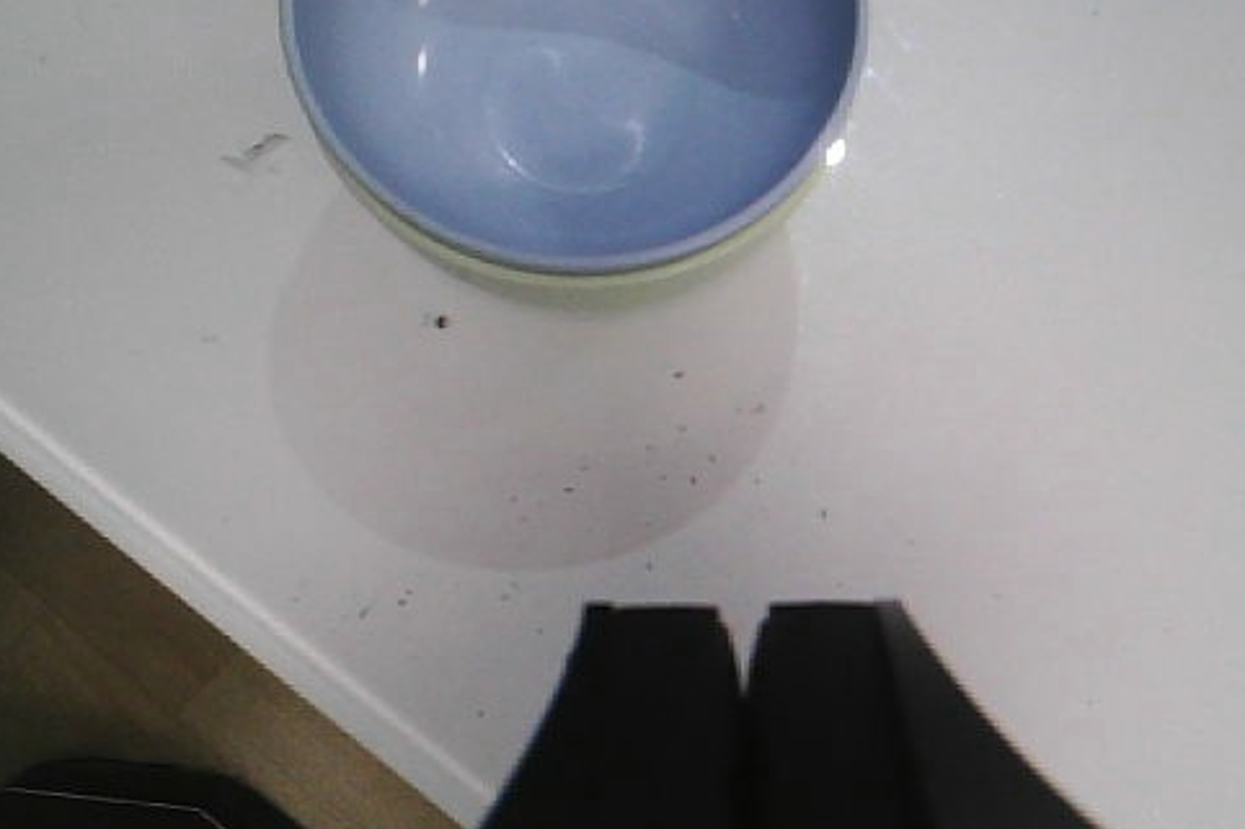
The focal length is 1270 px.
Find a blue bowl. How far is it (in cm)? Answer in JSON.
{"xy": [577, 11], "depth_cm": 35.2}
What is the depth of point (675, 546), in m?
0.322
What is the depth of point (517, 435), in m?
0.330
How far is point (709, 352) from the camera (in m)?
0.343
